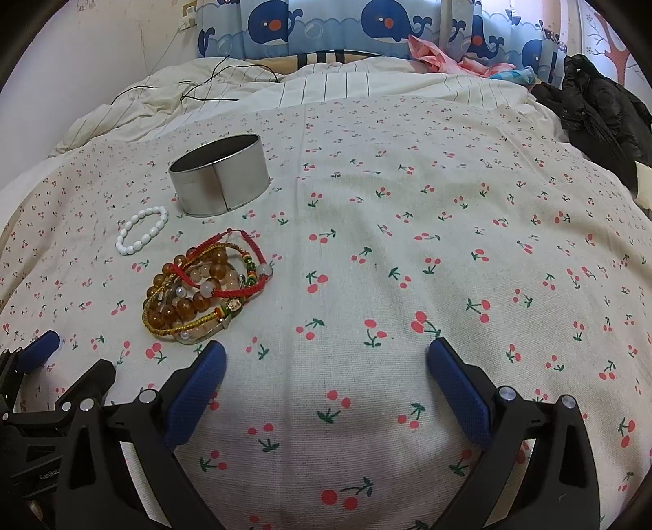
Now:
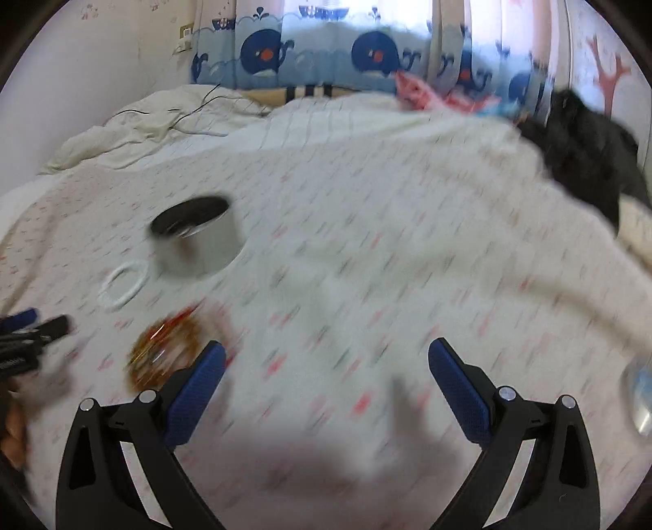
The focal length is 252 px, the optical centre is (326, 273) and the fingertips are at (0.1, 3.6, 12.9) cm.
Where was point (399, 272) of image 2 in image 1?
[436, 198]
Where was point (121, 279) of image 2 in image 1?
[140, 225]
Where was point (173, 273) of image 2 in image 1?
[195, 214]
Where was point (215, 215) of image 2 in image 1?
[243, 147]
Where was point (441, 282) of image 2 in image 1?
[480, 209]
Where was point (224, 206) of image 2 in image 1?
[252, 138]
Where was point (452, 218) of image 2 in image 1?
[481, 157]
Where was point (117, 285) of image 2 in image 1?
[135, 231]
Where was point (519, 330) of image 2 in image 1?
[560, 261]
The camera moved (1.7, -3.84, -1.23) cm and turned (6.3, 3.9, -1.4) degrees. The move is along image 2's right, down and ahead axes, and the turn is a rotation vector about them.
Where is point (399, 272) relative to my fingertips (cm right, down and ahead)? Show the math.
Same point in image 1: (436, 198)
Lens distortion: too large to triangulate
Estimated depth ≈ 21.6 cm
Right of the camera = (x - centre x) × depth / focal length = (399 - 326) × 21.6 / 252 = 6.3 cm
Down from the camera = (y - centre y) × depth / focal length = (272 - 273) × 21.6 / 252 = -0.1 cm
Offset = (right, down, depth) - fingertips = (6.3, -0.1, 21.6) - (0.1, 3.6, 12.9) = (6.2, -3.7, 8.7) cm
Between the fingers? no
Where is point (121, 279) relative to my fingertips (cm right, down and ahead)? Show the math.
Same point in image 1: (140, 225)
Lens distortion: too large to triangulate
Estimated depth ≈ 21.2 cm
Right of the camera ≈ -23.0 cm
Down from the camera ≈ 0.6 cm
Offset = (right, down, depth) - fingertips = (-23.0, 0.6, 21.2) - (0.1, 3.6, 12.9) = (-23.1, -3.0, 8.3) cm
Between the fingers? no
